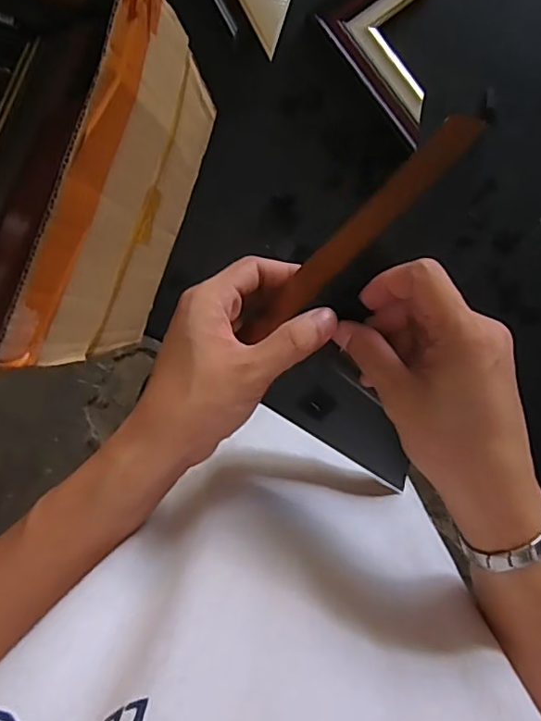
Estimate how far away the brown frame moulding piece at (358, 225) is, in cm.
32.6
